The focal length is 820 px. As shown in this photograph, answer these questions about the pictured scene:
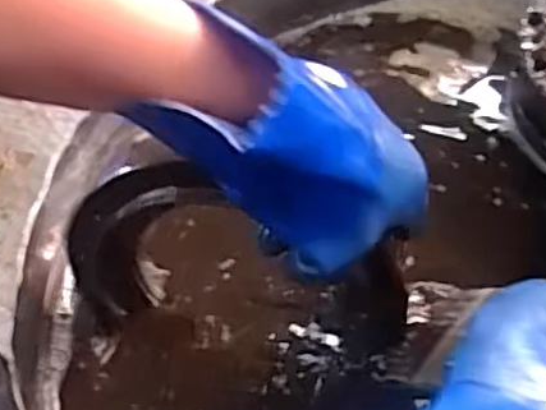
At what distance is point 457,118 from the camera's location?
1.972 feet

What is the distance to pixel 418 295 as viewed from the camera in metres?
0.513

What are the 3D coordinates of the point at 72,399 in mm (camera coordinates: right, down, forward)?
(-114, 110, 504)

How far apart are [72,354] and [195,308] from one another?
77 mm

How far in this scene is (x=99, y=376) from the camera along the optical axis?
0.512 meters

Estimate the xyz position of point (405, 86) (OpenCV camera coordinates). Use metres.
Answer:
(0.105, -0.094, 0.634)

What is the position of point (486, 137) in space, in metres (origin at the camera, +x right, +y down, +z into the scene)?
(0.155, -0.049, 0.582)

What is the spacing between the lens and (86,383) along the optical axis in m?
0.511

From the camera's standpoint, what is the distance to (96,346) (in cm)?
52.7

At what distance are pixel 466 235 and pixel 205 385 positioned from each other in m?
0.192

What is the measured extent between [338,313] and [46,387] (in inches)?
6.93

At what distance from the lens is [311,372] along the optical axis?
49.0 cm

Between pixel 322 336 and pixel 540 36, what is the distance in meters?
0.258

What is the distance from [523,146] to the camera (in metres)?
0.565

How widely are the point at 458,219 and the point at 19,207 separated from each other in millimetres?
665

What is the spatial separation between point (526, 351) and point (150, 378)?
25.5 centimetres

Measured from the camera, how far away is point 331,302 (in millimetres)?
516

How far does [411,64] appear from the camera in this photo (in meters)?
0.651
